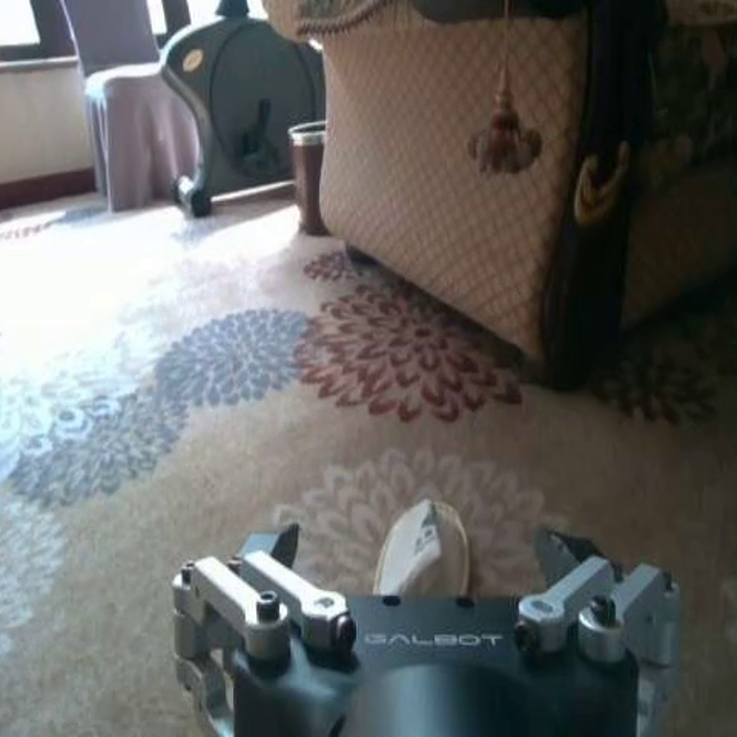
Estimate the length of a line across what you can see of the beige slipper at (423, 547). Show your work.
Actual size ≈ 10.4 cm
Edge pixels: (383, 547), (469, 547)
Size in the image = 469 - 383 = 86 px
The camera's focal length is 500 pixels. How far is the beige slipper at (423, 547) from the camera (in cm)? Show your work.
Distance from the camera = focal length * actual size / size in the image = 500 * 10.4 / 86 = 60.5 cm
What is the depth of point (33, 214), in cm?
227.8
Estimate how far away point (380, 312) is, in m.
1.19
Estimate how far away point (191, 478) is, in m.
0.78
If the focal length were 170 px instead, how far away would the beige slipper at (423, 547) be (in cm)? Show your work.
Distance from the camera = focal length * actual size / size in the image = 170 * 10.4 / 86 = 20.6 cm
